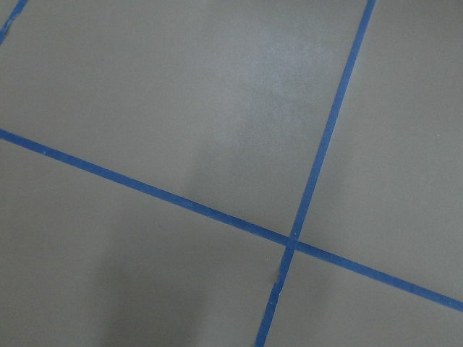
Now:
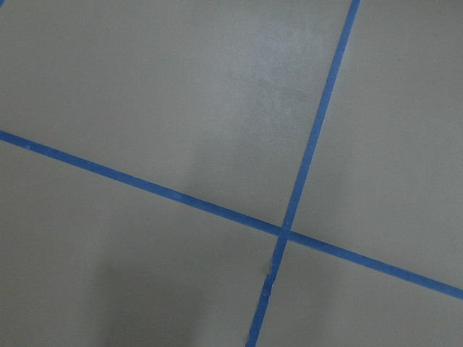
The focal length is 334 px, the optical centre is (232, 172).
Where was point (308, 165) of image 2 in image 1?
[316, 177]
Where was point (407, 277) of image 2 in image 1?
[411, 290]
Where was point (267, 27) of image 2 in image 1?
[279, 39]
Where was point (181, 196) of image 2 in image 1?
[191, 204]
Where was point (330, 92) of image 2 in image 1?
[339, 105]
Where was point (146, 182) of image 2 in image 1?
[158, 189]
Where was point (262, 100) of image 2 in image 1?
[273, 112]
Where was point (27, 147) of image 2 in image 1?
[42, 152]
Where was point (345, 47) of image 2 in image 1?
[355, 61]
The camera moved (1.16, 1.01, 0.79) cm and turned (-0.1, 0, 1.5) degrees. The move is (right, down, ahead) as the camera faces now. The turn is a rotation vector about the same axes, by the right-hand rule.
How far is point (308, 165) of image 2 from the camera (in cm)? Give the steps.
In image 1: (316, 177)
Lens distortion: small
With the camera's turn undone = (316, 177) rotated by (0.1, 0, -1.5) degrees = (316, 174)
Disparity in y = 174 − 165 = 9 px, too small to triangulate
Depth by eye ≈ 37.3 cm
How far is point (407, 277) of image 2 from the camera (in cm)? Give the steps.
In image 1: (411, 290)
Lens distortion: small
With the camera's turn undone = (411, 290) rotated by (0.1, 0, -1.5) degrees = (414, 285)
Disparity in y = 285 − 277 = 8 px, too small to triangulate
Depth by eye ≈ 35.4 cm
